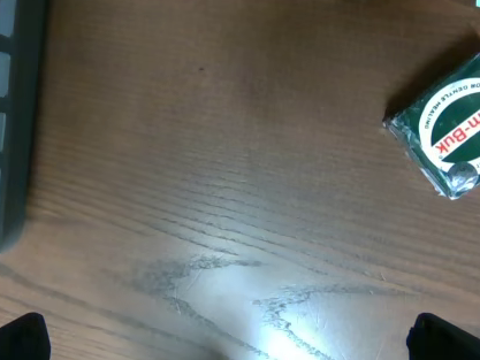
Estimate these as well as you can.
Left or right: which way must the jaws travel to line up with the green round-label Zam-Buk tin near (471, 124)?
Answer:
right
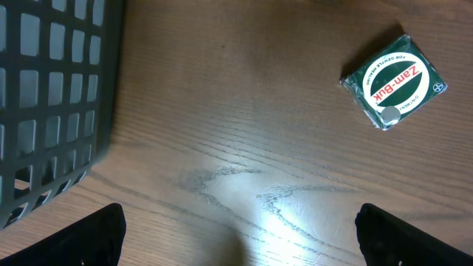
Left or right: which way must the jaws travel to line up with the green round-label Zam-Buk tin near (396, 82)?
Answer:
right
